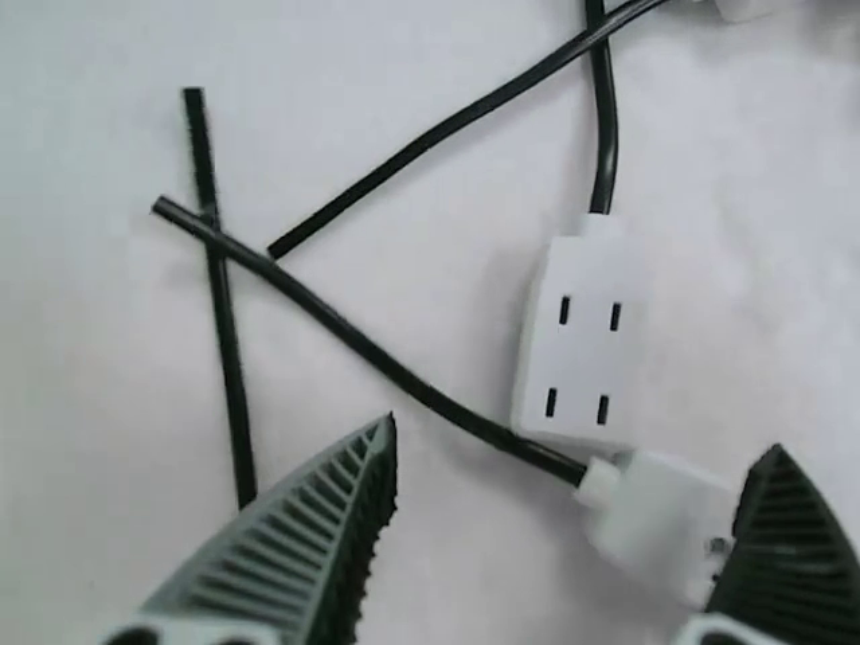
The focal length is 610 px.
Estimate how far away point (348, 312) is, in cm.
15.1
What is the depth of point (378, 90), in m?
0.147
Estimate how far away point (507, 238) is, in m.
0.148
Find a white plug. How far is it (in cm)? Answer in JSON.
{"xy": [581, 341], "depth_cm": 13.8}
